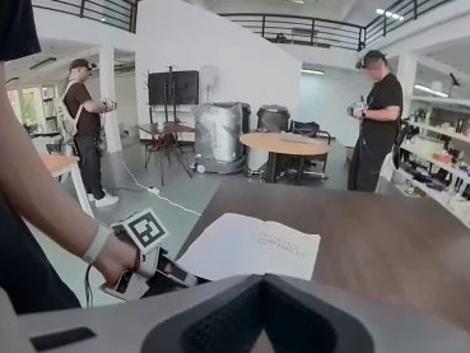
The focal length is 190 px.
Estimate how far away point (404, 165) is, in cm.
292.7
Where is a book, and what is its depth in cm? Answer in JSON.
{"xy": [261, 242], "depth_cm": 50.4}
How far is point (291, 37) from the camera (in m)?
4.789
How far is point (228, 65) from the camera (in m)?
3.666
